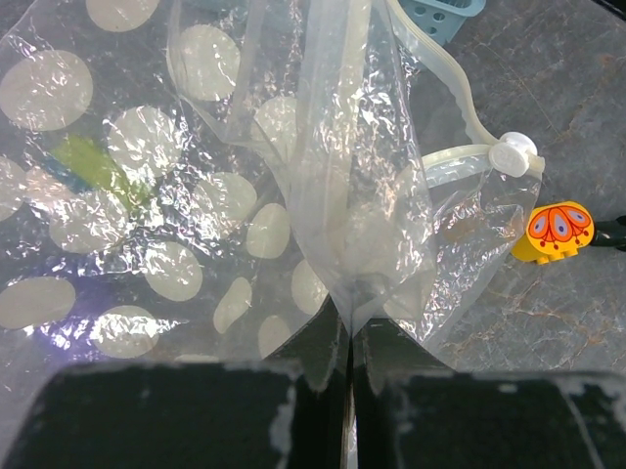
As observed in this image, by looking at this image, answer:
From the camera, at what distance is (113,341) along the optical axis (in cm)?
29.0

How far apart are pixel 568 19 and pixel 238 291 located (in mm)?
427

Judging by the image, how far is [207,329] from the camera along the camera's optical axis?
29.2 centimetres

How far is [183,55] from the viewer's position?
0.31 meters

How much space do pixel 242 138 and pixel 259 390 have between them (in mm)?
283

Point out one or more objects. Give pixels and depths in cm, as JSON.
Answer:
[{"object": "counter", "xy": [622, 117], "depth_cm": 38.7}, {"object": "dotted zip-top bag", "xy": [133, 195], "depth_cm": 30.4}]

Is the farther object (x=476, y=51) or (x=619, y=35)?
(x=619, y=35)

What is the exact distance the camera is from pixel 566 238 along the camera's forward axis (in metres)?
0.31

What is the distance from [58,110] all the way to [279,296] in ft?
0.67

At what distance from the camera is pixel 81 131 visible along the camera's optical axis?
31.3 centimetres

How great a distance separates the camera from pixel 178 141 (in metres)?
0.31

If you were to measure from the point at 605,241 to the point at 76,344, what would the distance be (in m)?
0.41

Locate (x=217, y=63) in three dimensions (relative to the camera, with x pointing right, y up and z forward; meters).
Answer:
(-0.067, 0.122, 0.309)

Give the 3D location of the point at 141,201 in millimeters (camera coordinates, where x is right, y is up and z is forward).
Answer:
(-117, 22, 303)

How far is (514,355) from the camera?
31.7 centimetres

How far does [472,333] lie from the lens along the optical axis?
318 mm

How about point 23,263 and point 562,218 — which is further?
point 562,218
